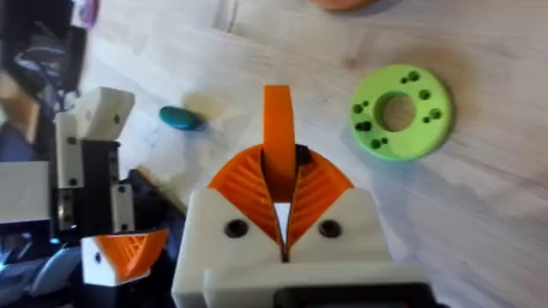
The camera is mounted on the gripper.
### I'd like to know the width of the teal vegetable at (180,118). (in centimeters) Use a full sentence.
A grasp on the teal vegetable at (180,118) requires a jaw opening of about 3.3 centimeters.

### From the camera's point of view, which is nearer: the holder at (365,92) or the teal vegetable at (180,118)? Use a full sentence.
Between the holder at (365,92) and the teal vegetable at (180,118), the lens is nearest to the holder.

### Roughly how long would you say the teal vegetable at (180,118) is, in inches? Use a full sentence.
Judging from the image, the teal vegetable at (180,118) is about 2.8 inches long.

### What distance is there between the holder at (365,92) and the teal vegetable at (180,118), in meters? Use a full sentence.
From the holder at (365,92) to the teal vegetable at (180,118) it is 0.277 meters.

